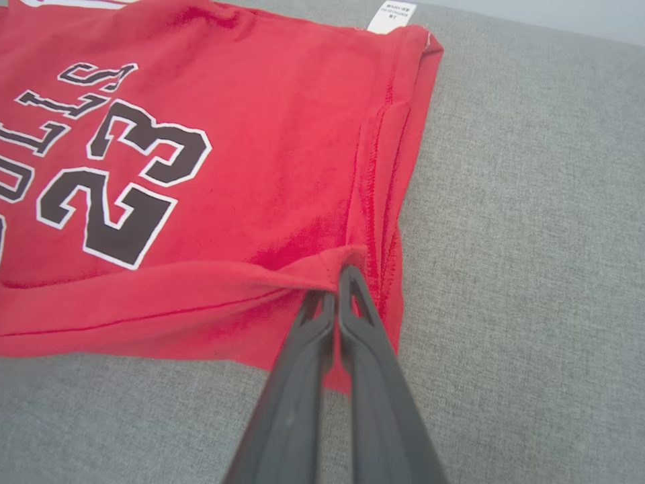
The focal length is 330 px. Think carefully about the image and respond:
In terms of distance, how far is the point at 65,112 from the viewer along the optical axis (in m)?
0.233

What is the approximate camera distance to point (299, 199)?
18.9cm

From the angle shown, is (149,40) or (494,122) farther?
(149,40)

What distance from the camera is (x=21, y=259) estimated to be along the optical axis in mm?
186

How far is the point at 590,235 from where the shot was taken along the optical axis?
171mm

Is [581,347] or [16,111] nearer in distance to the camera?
[581,347]

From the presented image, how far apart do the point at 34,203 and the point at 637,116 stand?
399 mm

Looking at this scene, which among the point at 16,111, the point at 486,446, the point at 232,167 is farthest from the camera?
the point at 16,111

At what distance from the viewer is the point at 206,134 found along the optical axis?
0.710 feet

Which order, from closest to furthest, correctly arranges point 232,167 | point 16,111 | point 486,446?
point 486,446, point 232,167, point 16,111

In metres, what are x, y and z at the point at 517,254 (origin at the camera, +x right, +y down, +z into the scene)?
(0.105, 0.006, 0.168)

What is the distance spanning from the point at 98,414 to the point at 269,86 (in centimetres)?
21.5

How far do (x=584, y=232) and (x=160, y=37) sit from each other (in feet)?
1.065

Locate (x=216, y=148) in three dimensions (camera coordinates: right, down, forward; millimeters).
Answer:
(-64, -57, 210)

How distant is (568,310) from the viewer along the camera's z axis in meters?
0.152

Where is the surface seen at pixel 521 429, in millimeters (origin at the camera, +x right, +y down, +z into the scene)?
(88, 83, 131)

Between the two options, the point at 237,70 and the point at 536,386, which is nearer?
the point at 536,386

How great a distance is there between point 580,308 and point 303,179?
0.163 meters

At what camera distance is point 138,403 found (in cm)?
15.2

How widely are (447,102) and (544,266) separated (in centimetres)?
13.0

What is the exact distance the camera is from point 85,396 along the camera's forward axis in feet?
0.510

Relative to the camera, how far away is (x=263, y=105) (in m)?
0.225

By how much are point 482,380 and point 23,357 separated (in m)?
0.225
